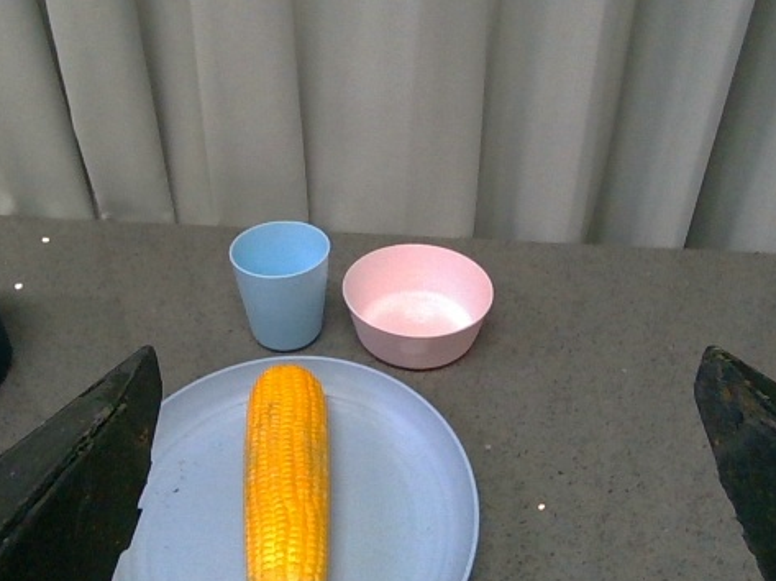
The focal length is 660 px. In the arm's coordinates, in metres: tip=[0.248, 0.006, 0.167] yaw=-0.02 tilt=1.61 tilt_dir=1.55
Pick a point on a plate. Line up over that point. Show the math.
Plate: at (402, 545)
Where the gripper would land: below the image
Error right in the image ≈ 0.008 m
Error up in the image ≈ 0.166 m
Image right, in the arm's axes = (cos(yaw), sin(yaw)) = (cos(-0.02), sin(-0.02)) = (1.000, -0.020)
Image up, in the arm's axes = (-sin(yaw), cos(yaw)) = (0.020, 1.000)
Move = error right * image right + error up * image up = 0.008 * (1.000, -0.020) + 0.166 * (0.020, 1.000) = (0.011, 0.166) m
Goal = tip + move = (0.248, 0.006) + (0.011, 0.166) = (0.259, 0.172) m
Distance to move = sqrt(0.011^2 + 0.166^2) = 0.166 m
Already lined up (within 0.02 m)? 0.166 >= 0.02, so no
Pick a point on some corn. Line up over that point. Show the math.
Corn: at (286, 442)
Where the gripper would land: below the image
Error right in the image ≈ -0.059 m
Error up in the image ≈ 0.202 m
Image right, in the arm's axes = (cos(yaw), sin(yaw)) = (cos(-0.02), sin(-0.02)) = (1.000, -0.020)
Image up, in the arm's axes = (-sin(yaw), cos(yaw)) = (0.020, 1.000)
Move = error right * image right + error up * image up = -0.059 * (1.000, -0.020) + 0.202 * (0.020, 1.000) = (-0.055, 0.203) m
Goal = tip + move = (0.248, 0.006) + (-0.055, 0.203) = (0.193, 0.209) m
Distance to move = sqrt((-0.055)^2 + 0.203^2) = 0.210 m
Already lined up (within 0.02 m)? 0.210 >= 0.02, so no
